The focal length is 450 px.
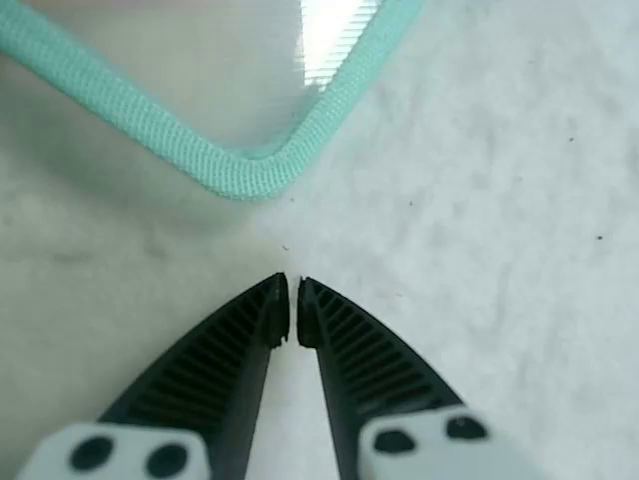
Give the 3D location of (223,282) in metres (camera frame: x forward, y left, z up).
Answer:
(0.134, 0.032, -0.013)

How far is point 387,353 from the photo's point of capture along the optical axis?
0.101 m

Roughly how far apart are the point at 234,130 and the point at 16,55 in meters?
0.066

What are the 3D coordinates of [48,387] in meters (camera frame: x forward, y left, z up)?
(0.130, 0.081, -0.042)

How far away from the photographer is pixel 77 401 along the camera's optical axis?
0.419 feet

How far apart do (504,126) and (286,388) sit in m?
0.108

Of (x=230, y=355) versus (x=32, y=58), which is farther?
(x=32, y=58)

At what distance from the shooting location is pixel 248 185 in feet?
0.451

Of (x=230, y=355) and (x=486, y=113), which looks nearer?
(x=230, y=355)

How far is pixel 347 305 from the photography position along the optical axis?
0.391ft

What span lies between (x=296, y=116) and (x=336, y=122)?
0.013 metres

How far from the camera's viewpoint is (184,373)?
95 mm

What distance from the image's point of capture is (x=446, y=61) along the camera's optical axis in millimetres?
147

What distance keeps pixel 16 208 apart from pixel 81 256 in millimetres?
23

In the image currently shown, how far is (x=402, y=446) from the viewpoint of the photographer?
0.240ft

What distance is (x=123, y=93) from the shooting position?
0.438ft

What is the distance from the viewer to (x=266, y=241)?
0.448 ft

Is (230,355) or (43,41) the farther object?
(43,41)

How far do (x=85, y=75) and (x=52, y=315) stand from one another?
0.071 metres

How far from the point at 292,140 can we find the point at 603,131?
0.105m

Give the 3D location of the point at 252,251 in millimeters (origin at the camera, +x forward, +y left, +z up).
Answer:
(136, 23, -3)
